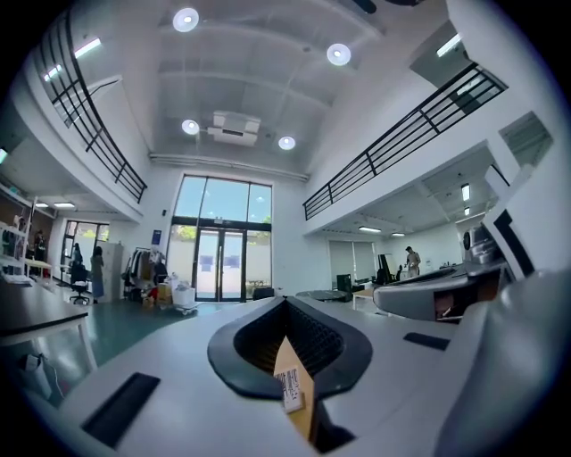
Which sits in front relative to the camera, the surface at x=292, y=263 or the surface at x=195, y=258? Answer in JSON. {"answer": "surface at x=195, y=258"}
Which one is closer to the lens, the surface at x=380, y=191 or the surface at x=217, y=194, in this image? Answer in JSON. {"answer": "surface at x=380, y=191"}
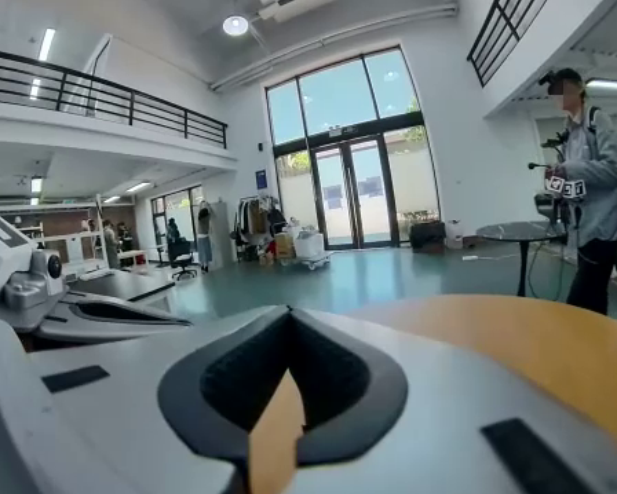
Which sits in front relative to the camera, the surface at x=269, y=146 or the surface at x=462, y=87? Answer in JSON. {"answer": "surface at x=462, y=87"}
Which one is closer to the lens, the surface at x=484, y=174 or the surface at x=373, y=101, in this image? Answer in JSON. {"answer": "surface at x=484, y=174"}
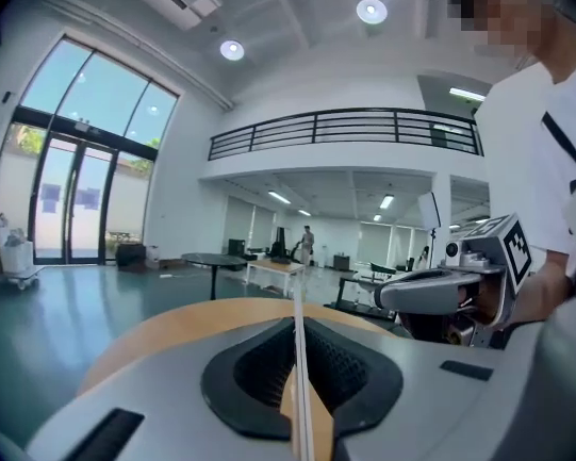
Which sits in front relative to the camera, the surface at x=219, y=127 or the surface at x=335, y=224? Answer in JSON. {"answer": "surface at x=219, y=127"}
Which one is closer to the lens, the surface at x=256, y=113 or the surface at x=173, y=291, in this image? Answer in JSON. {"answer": "surface at x=173, y=291"}
